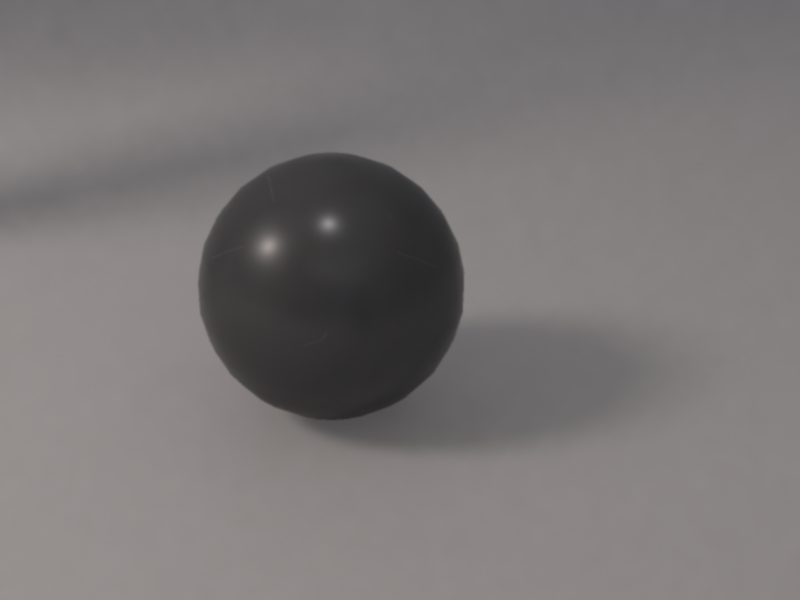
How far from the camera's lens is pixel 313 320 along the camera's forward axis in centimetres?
22.5

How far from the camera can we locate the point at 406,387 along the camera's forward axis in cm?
24.4

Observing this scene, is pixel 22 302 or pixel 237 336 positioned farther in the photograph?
pixel 22 302

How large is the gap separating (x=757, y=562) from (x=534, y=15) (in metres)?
0.71

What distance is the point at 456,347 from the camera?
0.30 meters

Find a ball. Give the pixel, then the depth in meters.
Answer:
(331, 286), 0.223 meters

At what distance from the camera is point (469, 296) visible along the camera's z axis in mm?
334

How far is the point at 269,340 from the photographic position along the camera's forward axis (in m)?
0.23

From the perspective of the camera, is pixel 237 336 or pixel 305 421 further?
pixel 305 421

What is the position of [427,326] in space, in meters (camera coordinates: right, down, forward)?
(0.006, 0.006, 0.235)

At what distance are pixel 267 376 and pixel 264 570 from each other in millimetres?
46

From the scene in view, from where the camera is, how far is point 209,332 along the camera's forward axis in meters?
0.24

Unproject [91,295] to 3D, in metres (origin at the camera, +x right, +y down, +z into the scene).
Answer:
(-0.100, -0.001, 0.329)

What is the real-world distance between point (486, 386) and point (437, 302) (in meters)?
0.05

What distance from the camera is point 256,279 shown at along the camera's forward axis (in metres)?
0.23

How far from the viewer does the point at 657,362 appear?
11.58 inches

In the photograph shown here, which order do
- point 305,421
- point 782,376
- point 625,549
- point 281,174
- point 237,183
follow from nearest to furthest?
point 625,549
point 281,174
point 305,421
point 782,376
point 237,183
